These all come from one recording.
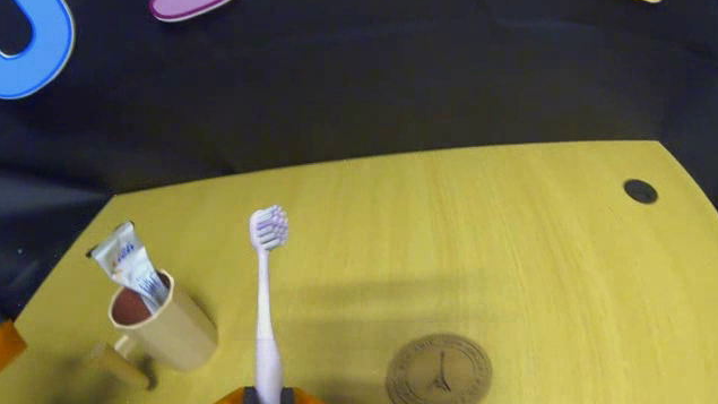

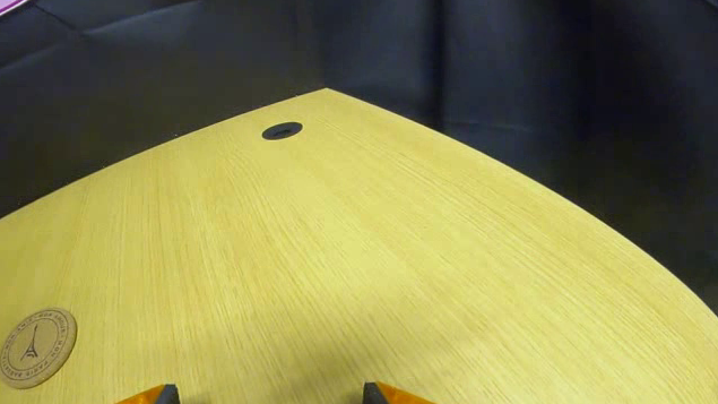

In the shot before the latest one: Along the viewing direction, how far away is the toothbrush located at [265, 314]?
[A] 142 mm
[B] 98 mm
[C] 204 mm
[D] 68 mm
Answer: [A]
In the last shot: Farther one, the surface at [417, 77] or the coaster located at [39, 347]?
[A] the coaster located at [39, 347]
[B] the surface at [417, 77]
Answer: [B]
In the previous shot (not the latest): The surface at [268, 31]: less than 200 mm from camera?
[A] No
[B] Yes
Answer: [A]
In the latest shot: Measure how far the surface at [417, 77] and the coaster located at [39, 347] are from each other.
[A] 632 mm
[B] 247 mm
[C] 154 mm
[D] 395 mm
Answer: [A]
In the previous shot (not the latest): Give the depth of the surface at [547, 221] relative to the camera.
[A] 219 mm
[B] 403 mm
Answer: [B]
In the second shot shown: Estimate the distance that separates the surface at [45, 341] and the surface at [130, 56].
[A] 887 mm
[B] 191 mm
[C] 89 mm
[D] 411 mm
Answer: [D]
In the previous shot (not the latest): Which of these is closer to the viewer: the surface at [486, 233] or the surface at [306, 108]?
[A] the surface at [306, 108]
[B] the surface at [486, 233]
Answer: [B]
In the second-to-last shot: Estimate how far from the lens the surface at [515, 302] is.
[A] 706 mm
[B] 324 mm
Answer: [B]
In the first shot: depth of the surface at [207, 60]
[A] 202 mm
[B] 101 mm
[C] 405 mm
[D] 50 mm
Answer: [C]
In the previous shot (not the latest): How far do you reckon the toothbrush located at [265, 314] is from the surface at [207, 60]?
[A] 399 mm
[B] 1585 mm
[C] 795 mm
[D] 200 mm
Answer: [A]
